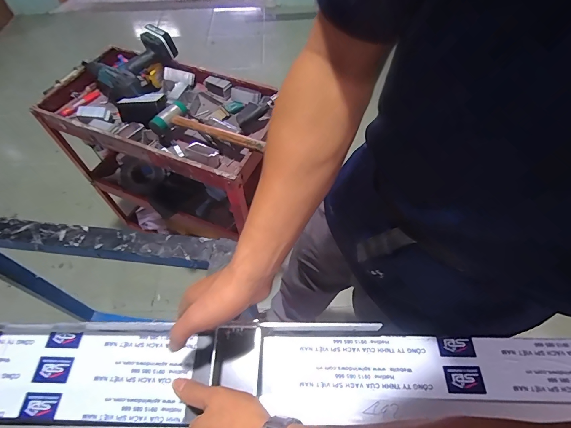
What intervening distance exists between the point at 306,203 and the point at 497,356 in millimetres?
314

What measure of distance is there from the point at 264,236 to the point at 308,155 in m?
0.093

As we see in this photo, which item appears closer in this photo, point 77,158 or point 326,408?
point 326,408

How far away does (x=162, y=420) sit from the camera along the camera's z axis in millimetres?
377

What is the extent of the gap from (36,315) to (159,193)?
40.25 inches

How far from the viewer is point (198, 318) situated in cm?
34.0

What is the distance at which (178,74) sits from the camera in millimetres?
1000

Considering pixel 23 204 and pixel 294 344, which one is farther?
pixel 23 204

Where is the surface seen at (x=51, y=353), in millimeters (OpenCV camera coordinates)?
(-298, 177, 419)

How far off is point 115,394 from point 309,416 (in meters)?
0.232

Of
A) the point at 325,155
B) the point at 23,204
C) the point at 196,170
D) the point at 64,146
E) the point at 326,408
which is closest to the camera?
the point at 325,155

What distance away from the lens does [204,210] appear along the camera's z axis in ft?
3.570

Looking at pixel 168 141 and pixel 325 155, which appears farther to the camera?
pixel 168 141

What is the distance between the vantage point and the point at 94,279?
4.103 ft

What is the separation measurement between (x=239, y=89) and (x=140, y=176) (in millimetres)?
471

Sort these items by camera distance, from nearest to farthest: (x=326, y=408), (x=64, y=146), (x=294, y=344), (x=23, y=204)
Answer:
(x=326, y=408)
(x=294, y=344)
(x=64, y=146)
(x=23, y=204)

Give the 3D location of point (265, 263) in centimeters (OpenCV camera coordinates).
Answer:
(-2.1, 5.2, 34.3)

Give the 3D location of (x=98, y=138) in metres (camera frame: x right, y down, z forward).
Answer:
(-0.486, -0.196, 0.856)

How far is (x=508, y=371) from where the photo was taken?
1.311ft

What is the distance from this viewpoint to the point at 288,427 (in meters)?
0.275

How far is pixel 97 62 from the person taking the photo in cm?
99.5

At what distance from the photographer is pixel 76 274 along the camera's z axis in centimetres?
119.2

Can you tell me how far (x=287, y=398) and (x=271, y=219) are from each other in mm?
217
